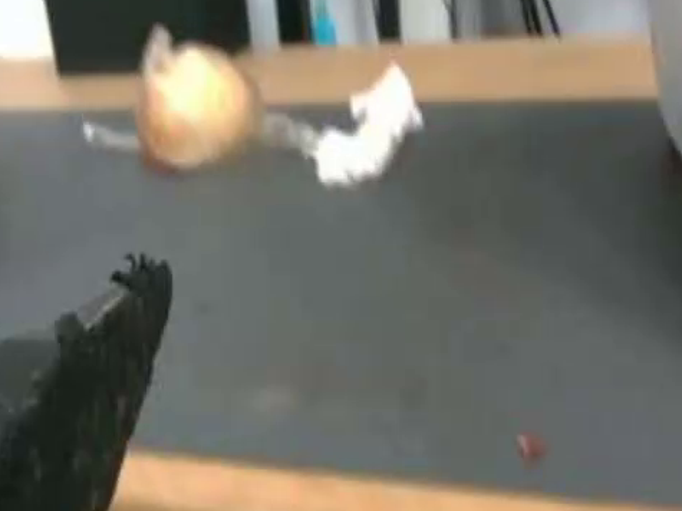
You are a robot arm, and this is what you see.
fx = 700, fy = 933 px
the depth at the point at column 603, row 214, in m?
It's about 0.368 m away.
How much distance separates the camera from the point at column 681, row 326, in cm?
Around 27.3 cm.
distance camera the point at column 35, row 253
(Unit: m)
Around 0.418 m.
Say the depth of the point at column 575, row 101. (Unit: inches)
It's roughly 21.5 in from the lens.
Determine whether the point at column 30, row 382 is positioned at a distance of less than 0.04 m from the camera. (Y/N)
N
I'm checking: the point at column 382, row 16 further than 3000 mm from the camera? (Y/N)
N
